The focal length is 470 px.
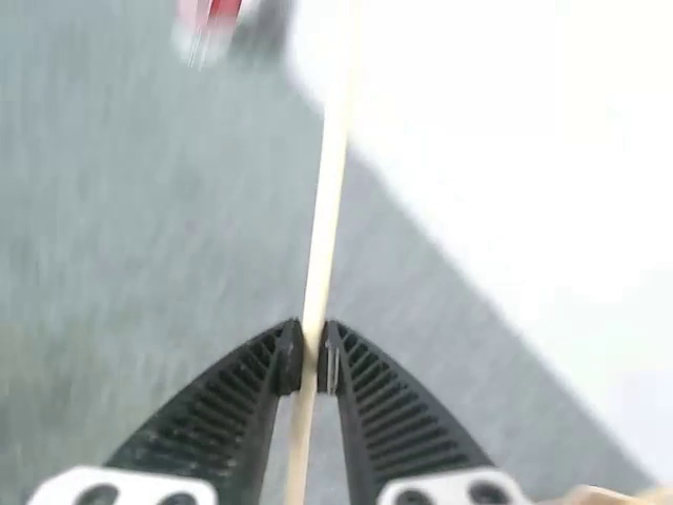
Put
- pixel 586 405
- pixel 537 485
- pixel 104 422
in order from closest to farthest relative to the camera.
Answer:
1. pixel 104 422
2. pixel 537 485
3. pixel 586 405

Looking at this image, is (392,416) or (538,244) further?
(538,244)

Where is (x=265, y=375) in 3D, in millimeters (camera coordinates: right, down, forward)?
(-19, 28, 109)

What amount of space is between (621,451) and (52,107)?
1.887ft

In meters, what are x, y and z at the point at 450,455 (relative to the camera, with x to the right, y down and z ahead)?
(0.019, 0.036, 0.086)

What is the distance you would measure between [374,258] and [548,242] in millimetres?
156

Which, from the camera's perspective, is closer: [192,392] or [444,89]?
[192,392]

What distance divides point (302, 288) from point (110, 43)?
0.286 m

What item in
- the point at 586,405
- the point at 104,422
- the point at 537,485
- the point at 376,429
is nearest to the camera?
the point at 376,429

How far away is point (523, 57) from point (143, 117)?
12.47 inches

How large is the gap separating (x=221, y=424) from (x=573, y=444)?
1.362 feet

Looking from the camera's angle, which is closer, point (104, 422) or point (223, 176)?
point (104, 422)

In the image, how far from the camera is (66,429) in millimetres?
297

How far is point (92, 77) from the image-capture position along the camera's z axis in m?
0.412

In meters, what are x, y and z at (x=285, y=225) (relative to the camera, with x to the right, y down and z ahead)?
(-0.054, -0.024, 0.414)

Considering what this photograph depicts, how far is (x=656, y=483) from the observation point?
0.429 m

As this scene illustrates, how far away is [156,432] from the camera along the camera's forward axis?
87 millimetres

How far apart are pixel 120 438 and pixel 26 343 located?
0.287ft

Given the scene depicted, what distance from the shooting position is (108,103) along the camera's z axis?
0.407m

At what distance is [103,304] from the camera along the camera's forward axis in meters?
0.336

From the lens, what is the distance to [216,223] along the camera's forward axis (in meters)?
0.393

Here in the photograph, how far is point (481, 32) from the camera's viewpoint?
0.381 metres

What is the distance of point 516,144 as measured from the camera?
40.6 cm
